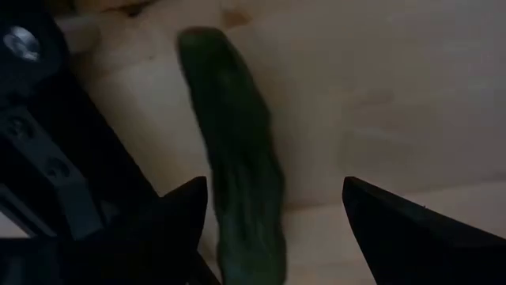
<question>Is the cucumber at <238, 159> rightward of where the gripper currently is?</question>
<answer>No.</answer>
